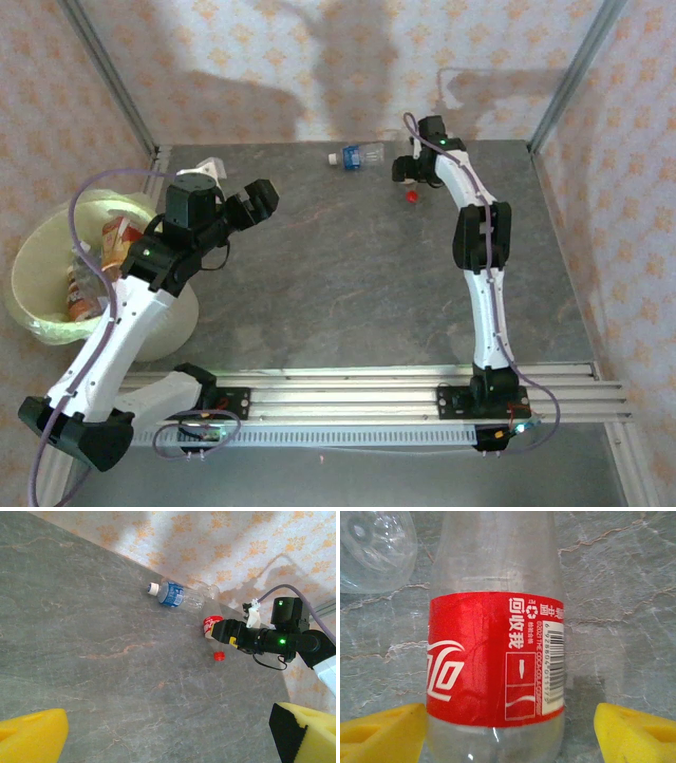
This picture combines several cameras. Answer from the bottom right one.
How much should the hand move up or down, in its own frame, to line up with the red label at pixel 494,668 (centimetres)? A rough figure will do. Answer in JSON. Positive means up.
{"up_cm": 3}
Tell me the distance from the camera to the red label at pixel 494,668. I need it in centimetres. A rough figure will do. Answer in JSON.
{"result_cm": 7}
